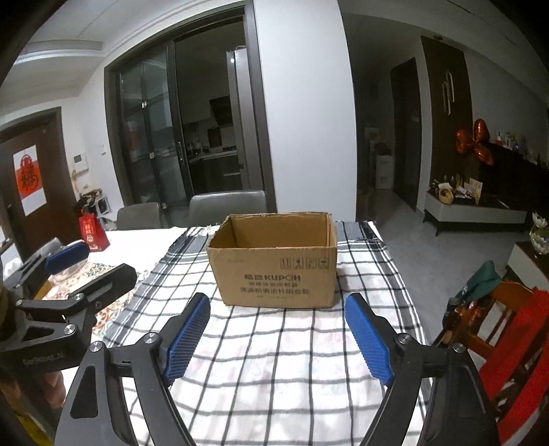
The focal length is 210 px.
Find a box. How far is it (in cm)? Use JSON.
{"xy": [273, 260], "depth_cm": 36.0}
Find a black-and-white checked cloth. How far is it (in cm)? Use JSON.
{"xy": [267, 377], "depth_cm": 28.9}
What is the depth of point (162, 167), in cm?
164.2
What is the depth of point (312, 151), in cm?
134.6
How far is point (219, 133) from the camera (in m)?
3.487
